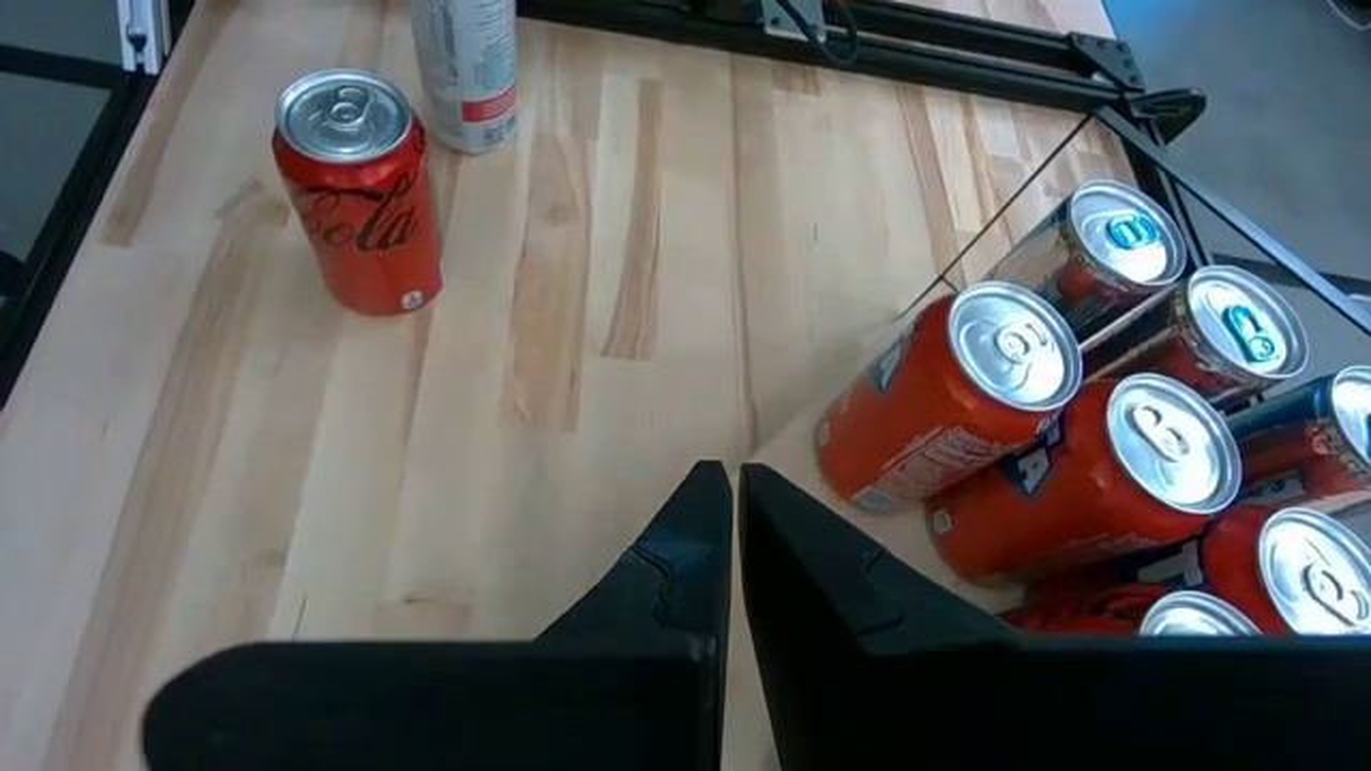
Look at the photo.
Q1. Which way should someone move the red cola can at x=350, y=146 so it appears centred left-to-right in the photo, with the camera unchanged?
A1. right

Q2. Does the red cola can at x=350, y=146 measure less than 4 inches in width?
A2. yep

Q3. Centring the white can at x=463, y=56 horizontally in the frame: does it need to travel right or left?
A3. right

